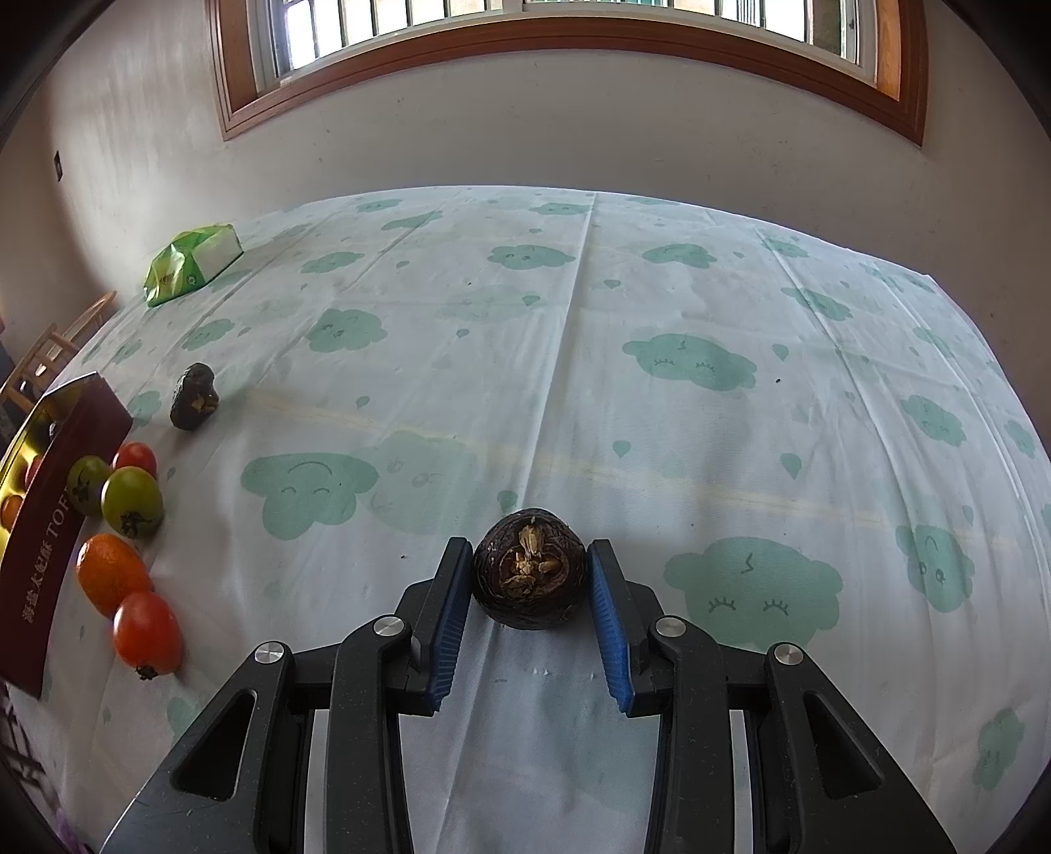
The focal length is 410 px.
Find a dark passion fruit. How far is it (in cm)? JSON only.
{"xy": [531, 579], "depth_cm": 10.5}
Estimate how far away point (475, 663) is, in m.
0.108
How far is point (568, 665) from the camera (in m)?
0.107
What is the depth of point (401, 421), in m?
0.175
